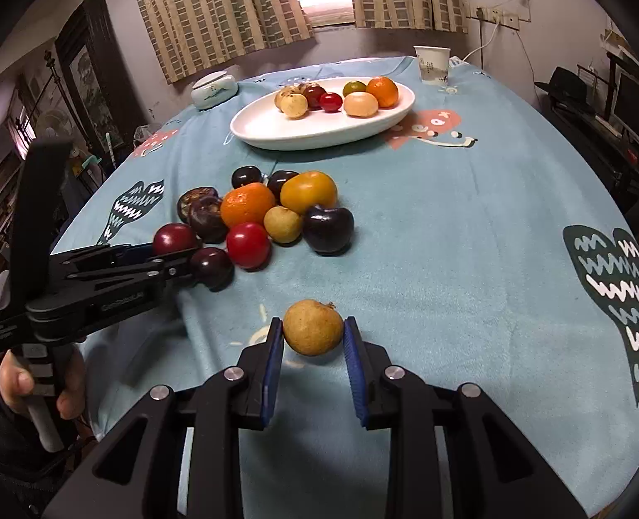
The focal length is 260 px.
the depth at the surface at 464,361? I need it in centimetres. Tell me briefly.
Close to 10.9 cm.
How far away from the viewer does the surface at 112,200 sit? I need it in centimetres. Tell me briefly.
34.5 cm.
From where the camera sits, does the surface at 254,159 lie nearer than the surface at 312,108? Reply YES or NO.
YES
